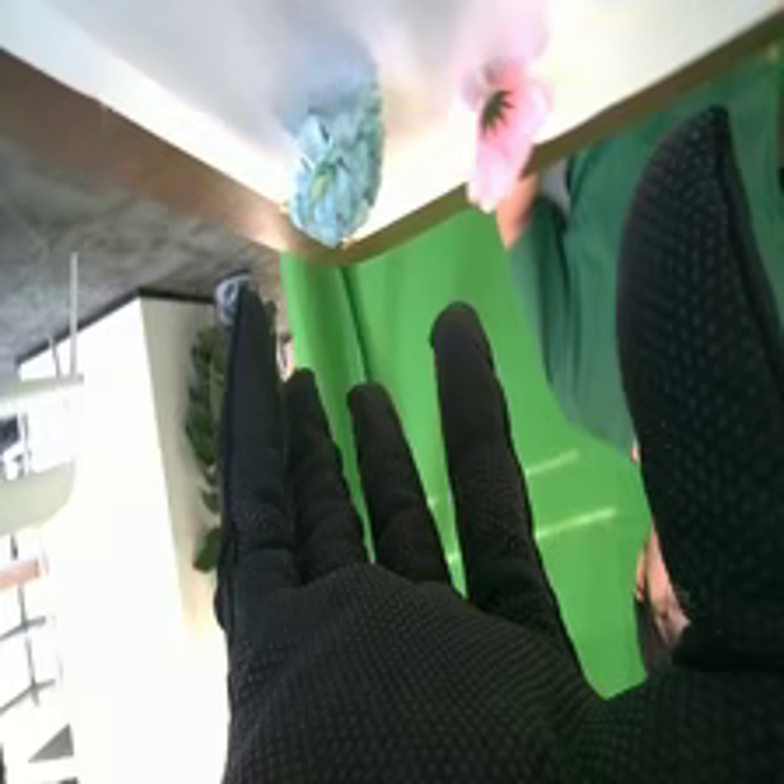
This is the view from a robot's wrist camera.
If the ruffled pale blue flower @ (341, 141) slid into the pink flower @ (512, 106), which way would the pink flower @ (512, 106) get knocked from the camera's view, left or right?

right

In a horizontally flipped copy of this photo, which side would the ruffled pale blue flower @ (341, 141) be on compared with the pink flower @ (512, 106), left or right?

right

